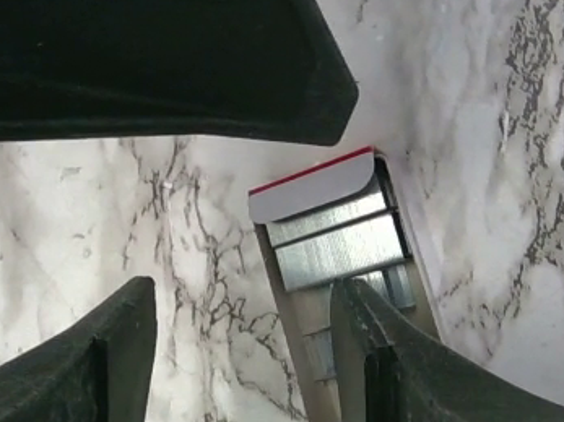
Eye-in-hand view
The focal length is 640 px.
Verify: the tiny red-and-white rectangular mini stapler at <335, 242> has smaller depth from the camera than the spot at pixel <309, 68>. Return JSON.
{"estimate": false}
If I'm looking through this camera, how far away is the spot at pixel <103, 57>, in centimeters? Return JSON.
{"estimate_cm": 9.4}
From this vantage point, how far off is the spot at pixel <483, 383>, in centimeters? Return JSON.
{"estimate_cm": 8.4}
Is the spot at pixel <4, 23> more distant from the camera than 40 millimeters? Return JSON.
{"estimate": true}
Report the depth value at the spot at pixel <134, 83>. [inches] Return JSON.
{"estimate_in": 3.9}
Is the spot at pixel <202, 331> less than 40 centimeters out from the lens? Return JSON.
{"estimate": true}
